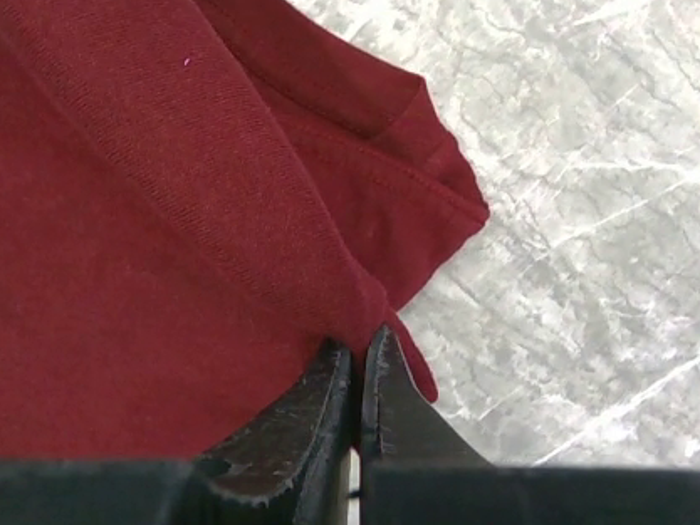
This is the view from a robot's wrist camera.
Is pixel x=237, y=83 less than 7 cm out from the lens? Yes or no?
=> no
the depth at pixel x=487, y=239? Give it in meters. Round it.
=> 0.24 m
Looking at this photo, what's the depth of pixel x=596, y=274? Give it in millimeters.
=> 255 mm
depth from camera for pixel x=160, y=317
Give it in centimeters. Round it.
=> 20 cm
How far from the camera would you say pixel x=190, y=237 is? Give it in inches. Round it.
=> 7 in
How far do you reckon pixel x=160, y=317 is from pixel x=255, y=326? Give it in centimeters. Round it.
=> 3 cm
